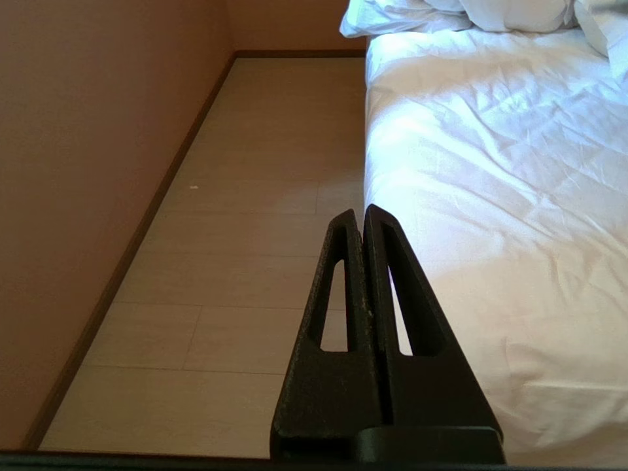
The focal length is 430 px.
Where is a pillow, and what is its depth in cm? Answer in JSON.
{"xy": [425, 18], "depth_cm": 106.1}
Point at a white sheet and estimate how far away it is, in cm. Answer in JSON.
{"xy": [559, 191], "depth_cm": 60.2}
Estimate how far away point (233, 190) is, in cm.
160.3
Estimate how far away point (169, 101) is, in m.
1.604
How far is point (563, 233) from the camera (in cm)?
54.1
